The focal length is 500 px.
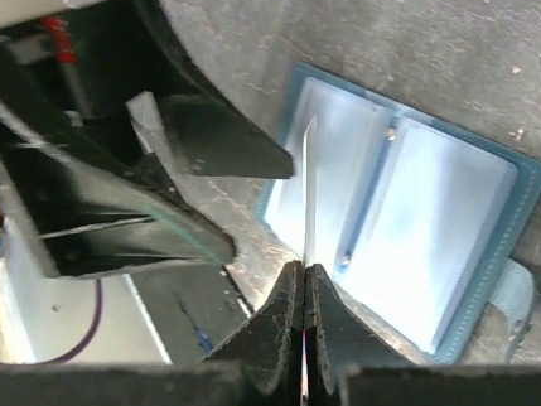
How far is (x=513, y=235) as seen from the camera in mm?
194

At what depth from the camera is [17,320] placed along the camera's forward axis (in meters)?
0.810

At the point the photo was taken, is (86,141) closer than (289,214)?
Yes

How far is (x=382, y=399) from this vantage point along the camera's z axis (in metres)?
0.032

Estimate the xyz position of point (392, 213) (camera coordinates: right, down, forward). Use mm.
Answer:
(59, 5, 235)

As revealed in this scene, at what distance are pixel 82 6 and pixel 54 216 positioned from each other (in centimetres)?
9.9

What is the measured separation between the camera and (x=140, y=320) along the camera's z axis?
0.467 meters

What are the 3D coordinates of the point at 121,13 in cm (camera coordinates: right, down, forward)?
(-7.4, -9.5, 25.5)

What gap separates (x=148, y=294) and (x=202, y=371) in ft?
1.426

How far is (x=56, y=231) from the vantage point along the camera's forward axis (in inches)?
8.28

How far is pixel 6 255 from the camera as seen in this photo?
2.751 feet

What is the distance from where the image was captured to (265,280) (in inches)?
12.92

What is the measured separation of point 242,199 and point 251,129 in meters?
0.088

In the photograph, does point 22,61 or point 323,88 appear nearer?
point 22,61

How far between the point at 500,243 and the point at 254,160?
5.32 inches

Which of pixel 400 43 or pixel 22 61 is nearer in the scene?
pixel 22 61

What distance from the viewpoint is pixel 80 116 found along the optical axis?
0.243 m

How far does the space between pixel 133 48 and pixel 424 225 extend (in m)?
0.172

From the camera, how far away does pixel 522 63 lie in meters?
0.194

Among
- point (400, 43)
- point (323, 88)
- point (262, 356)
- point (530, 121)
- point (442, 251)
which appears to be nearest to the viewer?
point (262, 356)

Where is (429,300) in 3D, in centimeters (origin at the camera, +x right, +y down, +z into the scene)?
(7.3, 4.5, 22.0)

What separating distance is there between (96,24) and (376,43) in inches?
5.39

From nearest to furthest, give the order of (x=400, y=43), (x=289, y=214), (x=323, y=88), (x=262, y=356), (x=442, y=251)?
(x=262, y=356) < (x=442, y=251) < (x=400, y=43) < (x=323, y=88) < (x=289, y=214)
